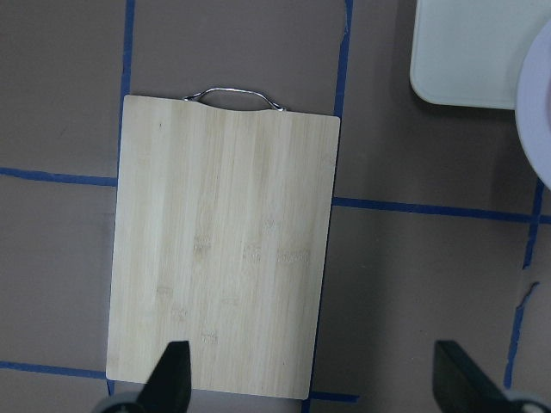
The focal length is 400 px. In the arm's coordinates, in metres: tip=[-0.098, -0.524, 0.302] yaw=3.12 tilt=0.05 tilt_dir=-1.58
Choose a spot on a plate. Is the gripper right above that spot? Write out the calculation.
Plate: pixel (532, 112)
Going straight down, the gripper lands at: (291, 243)
Offset right in the image ≈ 0.214 m
Offset up in the image ≈ 0.128 m
Image right, in the arm's axes = (cos(yaw), sin(yaw)) = (cos(3.12), sin(3.12)) = (-1.000, 0.022)
Image up, in the arm's axes = (-sin(yaw), cos(yaw)) = (-0.022, -1.000)
Move = offset right * image right + offset up * image up = 0.214 * (-1.000, 0.022) + 0.128 * (-0.022, -1.000) = (-0.217, -0.123) m
New position = tip + move = (-0.098, -0.524) + (-0.217, -0.123) = (-0.315, -0.647) m
Length of the move = sqrt((-0.217)^2 + (-0.123)^2) = 0.249 m
Lined up (within 0.02 m)? 0.249 >= 0.02, so no
